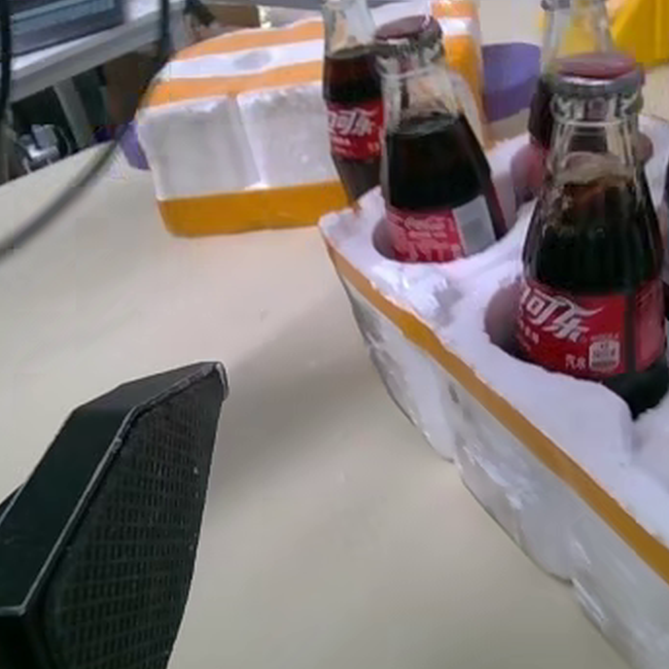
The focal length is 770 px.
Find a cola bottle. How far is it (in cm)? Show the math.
Position in the image: (592, 292)
Edge pixels: (526, 241), (658, 231)
Size in the image = √((658 − 526)² + (241 − 231)²) = 132 px
Physical size ≈ 4.2 cm
Distance from the camera = focal length × physical size / size in the image = 770 × 4.2 / 132 = 24.5 cm
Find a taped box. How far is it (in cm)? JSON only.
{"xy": [662, 516], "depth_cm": 20.0}
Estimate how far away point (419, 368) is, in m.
0.315
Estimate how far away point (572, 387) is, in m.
0.245
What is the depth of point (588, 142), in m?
0.228
